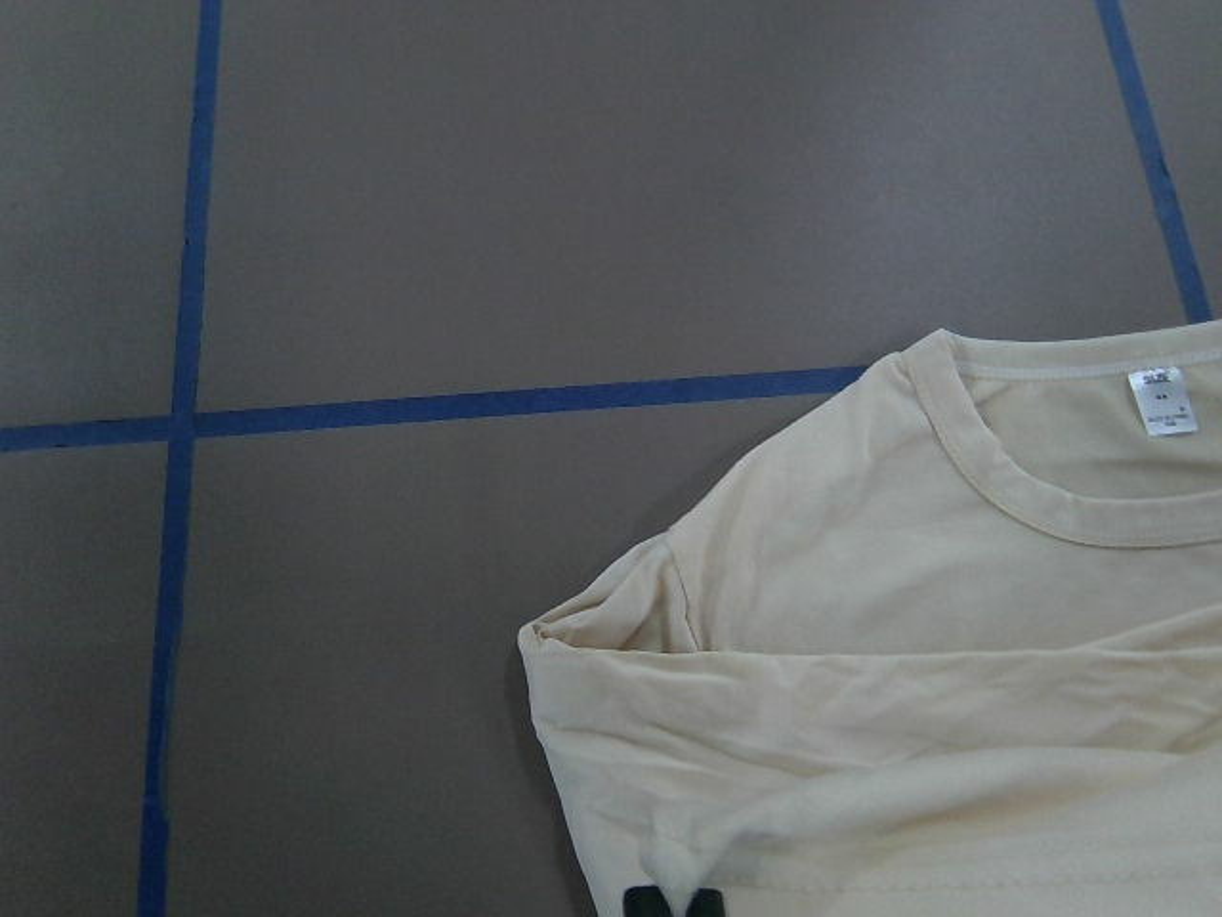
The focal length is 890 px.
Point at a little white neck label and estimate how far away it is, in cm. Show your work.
Location: (1159, 390)
Endpoints: (1153, 368), (1171, 433)
Apparent span = √((1171 − 1153)² + (433 − 368)²) = 67 px
Real span ≈ 2.5 cm
Depth = focal length × real span ÷ apparent span = 890 × 2.5 ÷ 67 = 33.2 cm
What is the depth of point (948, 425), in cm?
33.4
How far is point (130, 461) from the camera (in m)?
0.345
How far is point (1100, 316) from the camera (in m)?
0.347
